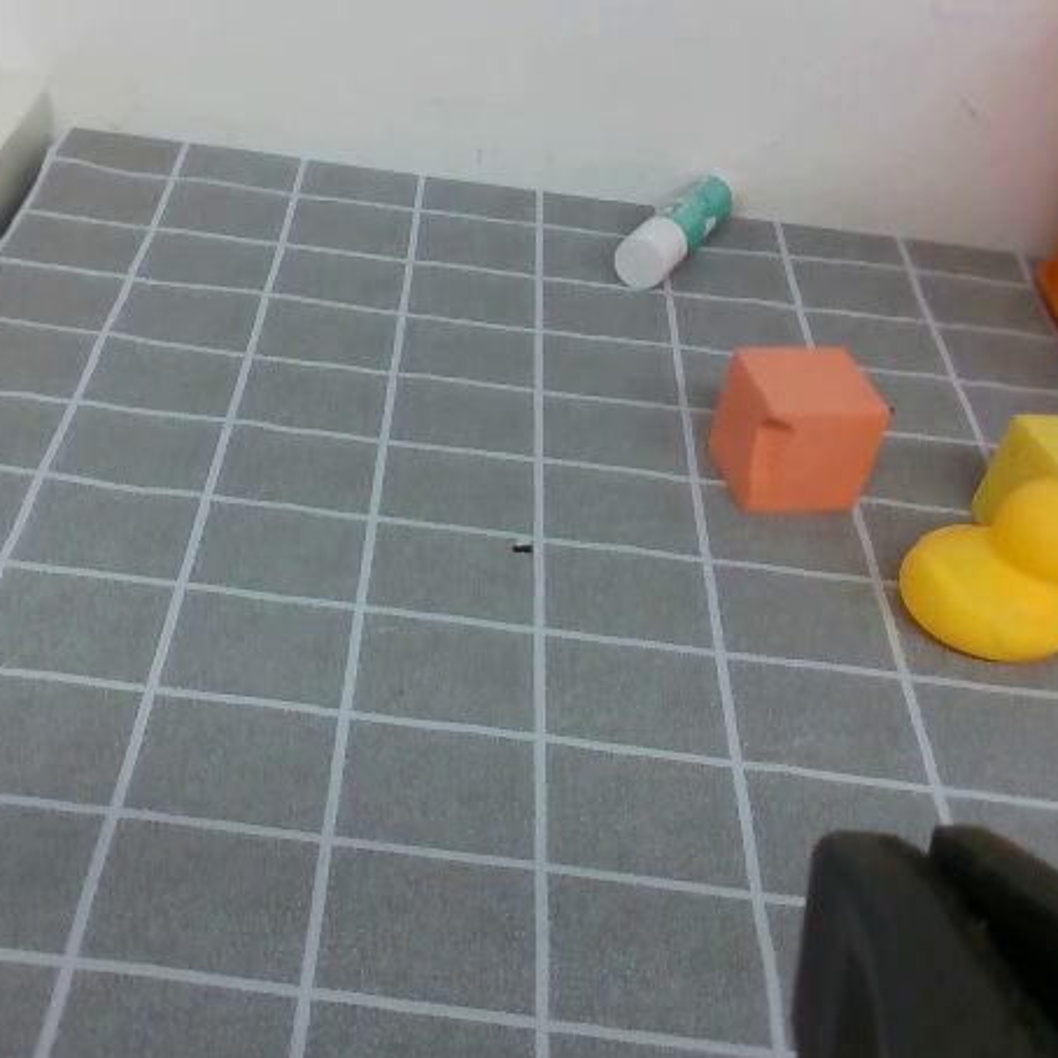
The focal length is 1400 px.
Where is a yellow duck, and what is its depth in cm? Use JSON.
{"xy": [998, 593], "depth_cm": 37.2}
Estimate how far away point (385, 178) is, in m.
0.575
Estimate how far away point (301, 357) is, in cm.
47.0
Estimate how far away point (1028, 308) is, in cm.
53.7
